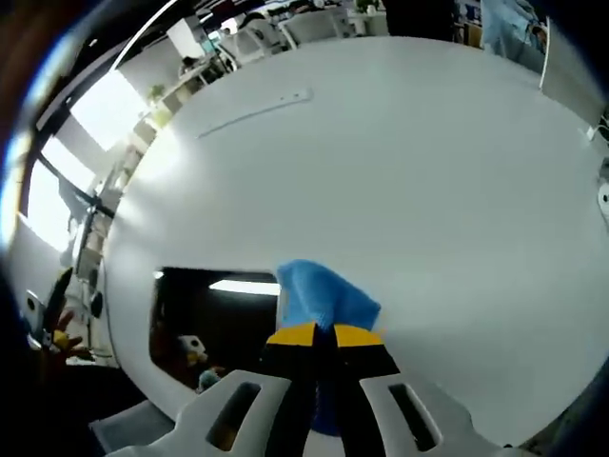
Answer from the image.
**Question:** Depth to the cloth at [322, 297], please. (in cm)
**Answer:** Around 11.9 centimetres.

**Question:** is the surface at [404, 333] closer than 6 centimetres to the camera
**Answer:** no

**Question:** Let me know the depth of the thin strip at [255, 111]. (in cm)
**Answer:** Depth: 36.2 centimetres.

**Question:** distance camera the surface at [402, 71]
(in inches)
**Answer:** 12.0 inches.

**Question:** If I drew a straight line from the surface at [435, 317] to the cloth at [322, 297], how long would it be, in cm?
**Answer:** Close to 10.4 centimetres.

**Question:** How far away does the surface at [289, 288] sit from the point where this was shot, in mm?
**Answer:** Around 136 millimetres.

